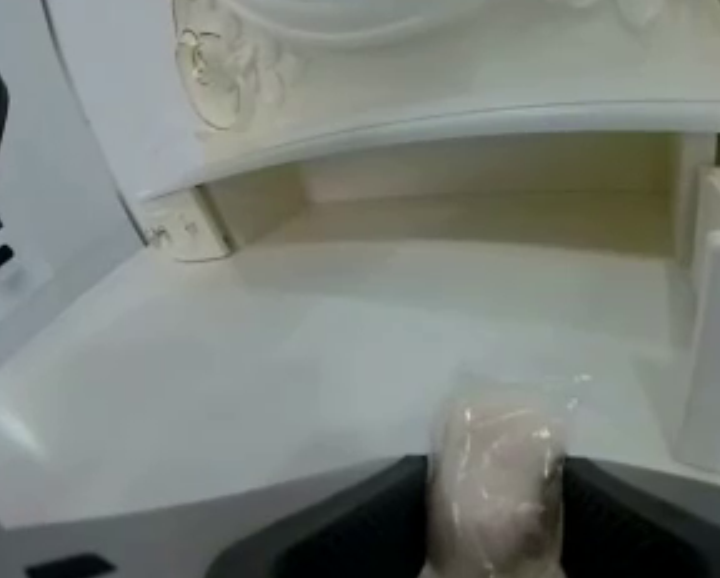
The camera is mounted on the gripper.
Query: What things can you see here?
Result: A plastic-wrapped pinkish item, black gripper fingers, and ornate white furniture
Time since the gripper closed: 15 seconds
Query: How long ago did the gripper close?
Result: 15 seconds ago
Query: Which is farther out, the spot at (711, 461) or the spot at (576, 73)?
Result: The spot at (576, 73) is the more distant one.
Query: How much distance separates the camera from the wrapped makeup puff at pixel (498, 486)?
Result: Maybe 3.6 inches.
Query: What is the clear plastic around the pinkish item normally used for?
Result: Clear plastic wrapping is normally used to keep an item clean and protected.
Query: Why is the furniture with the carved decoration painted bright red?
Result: It isn't red; the carved furniture is white or cream.
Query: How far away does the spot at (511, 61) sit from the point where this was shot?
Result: The camera is 8.9 inches from the spot at (511, 61).
